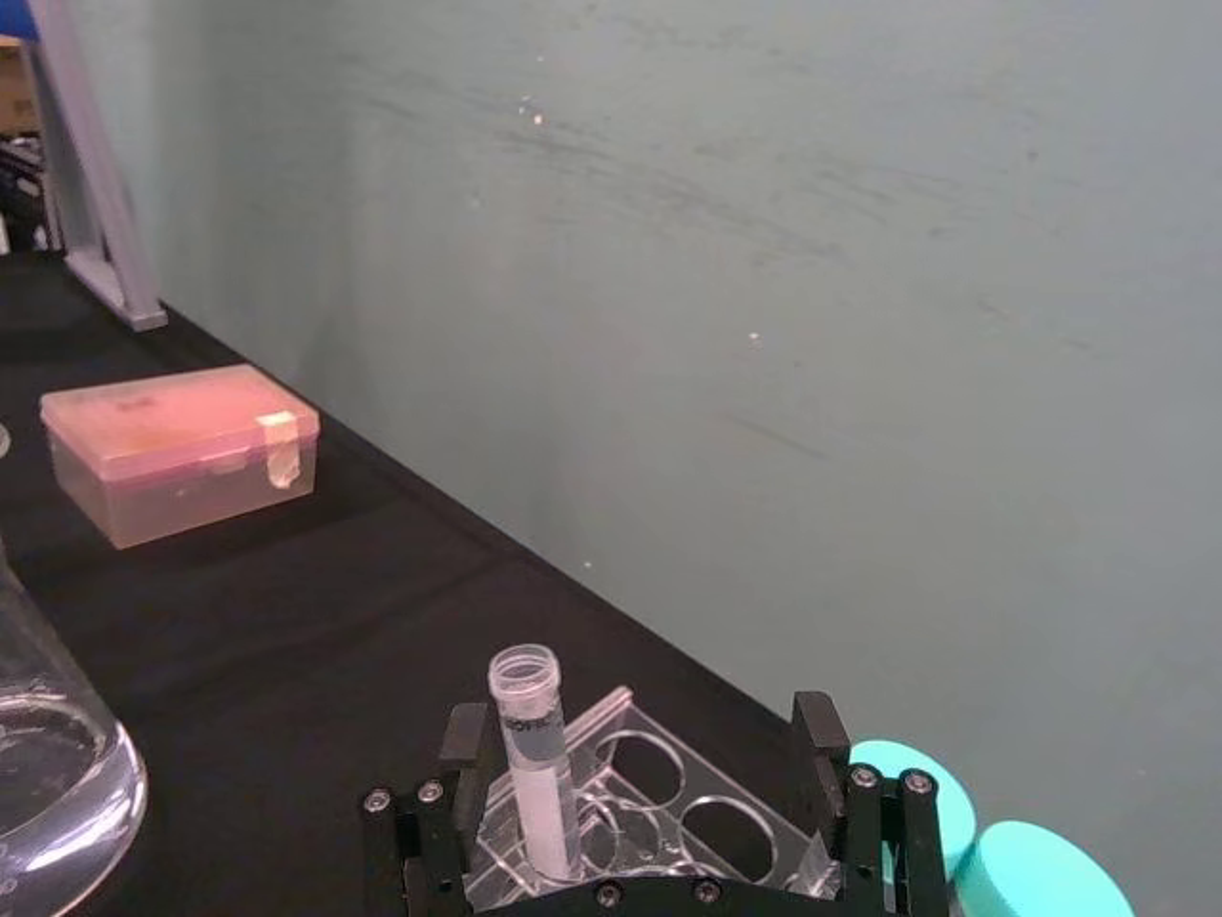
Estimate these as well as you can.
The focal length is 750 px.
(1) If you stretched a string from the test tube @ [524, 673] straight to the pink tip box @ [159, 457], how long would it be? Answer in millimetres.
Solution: 268 millimetres
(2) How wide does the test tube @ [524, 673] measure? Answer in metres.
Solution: 0.016 metres
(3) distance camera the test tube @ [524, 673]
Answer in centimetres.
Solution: 20.7 centimetres
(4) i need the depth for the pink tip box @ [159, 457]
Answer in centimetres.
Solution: 37.3 centimetres
